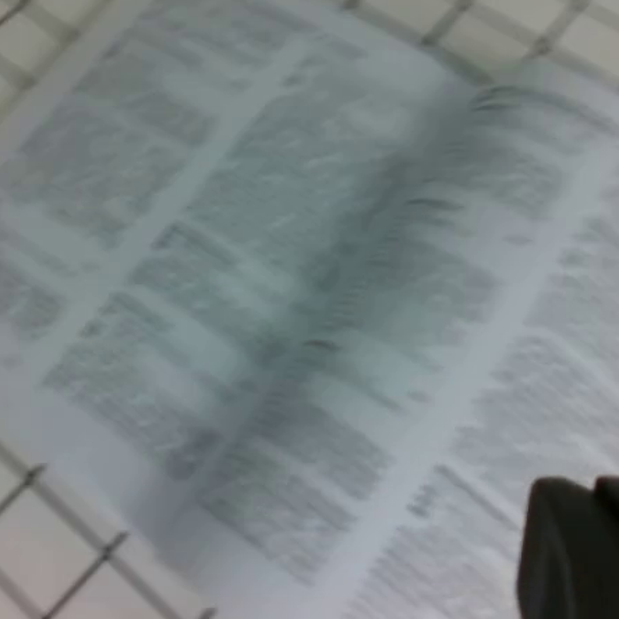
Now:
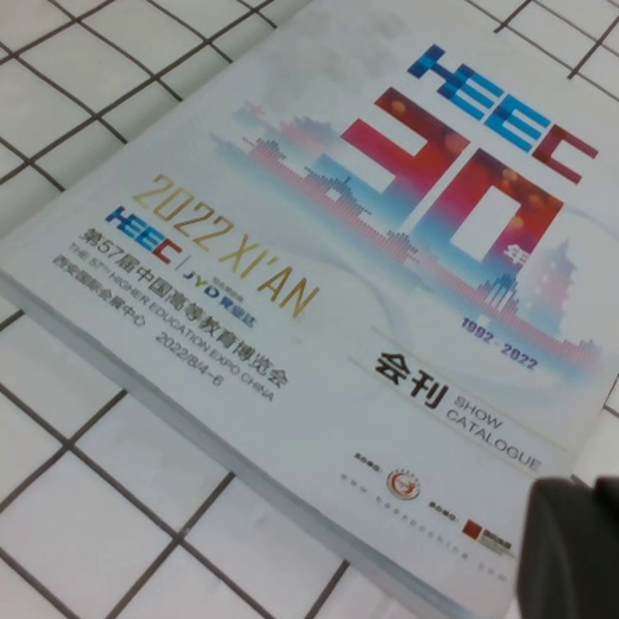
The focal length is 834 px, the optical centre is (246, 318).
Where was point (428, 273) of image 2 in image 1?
hidden
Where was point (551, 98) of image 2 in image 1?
out of view
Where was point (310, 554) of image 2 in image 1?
out of view
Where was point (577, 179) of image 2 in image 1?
out of view
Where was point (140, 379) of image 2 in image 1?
out of view
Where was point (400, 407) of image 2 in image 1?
out of view
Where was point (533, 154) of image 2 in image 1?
out of view
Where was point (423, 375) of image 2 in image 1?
out of view
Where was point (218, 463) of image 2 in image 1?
out of view
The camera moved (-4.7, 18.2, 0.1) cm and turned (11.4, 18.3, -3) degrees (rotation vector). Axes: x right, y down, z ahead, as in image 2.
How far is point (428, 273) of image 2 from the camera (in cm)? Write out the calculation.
Same point in image 1: hidden, so can't triangulate
Depth by eye ≈ 34.4 cm
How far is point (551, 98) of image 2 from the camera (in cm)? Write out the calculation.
Same point in image 1: out of view, so can't triangulate
Depth by eye ≈ 43.0 cm
